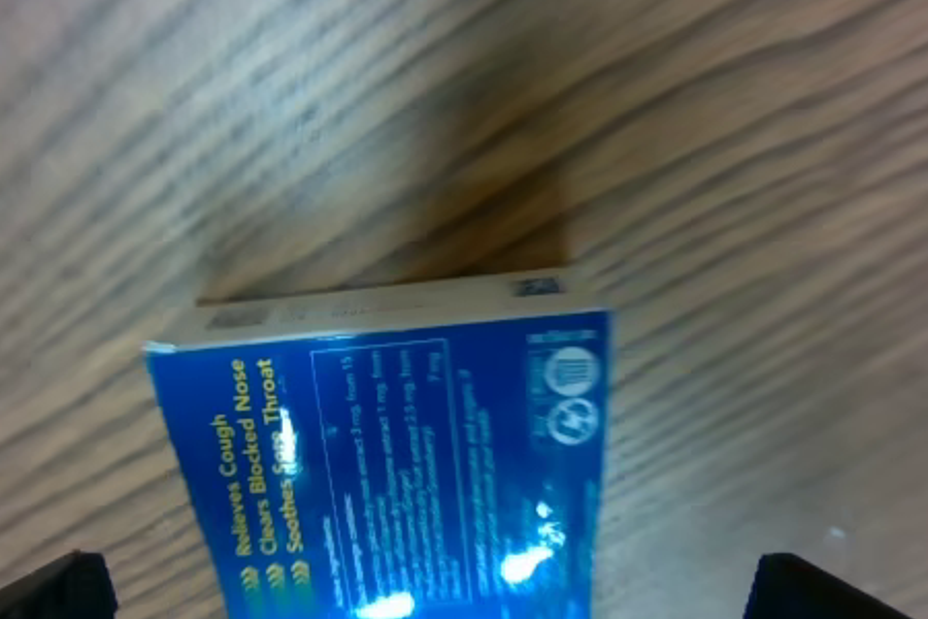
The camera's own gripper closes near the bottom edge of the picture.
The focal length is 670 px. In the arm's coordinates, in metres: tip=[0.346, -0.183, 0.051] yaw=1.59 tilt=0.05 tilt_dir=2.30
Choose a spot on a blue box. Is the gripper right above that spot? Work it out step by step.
Blue box: at (382, 411)
Going straight down, the gripper lands at: (414, 472)
Offset right in the picture ≈ -0.006 m
Offset up in the picture ≈ 0.012 m
Picture right, in the arm's axes = (cos(yaw), sin(yaw)) = (cos(1.59), sin(1.59)) = (-0.019, 1.000)
Picture up, in the arm's axes = (-sin(yaw), cos(yaw)) = (-1.000, -0.019)
Move = offset right × picture right + offset up × picture up = -0.006 × (-0.019, 1.000) + 0.012 × (-1.000, -0.019) = (-0.012, -0.006) m
New position = tip + move = (0.346, -0.183) + (-0.012, -0.006) = (0.334, -0.189) m
Length of the move = √((-0.012)² + (-0.006)²) = 0.013 m
Lined up (within 0.02 m)? 0.013 < 0.02, so yes
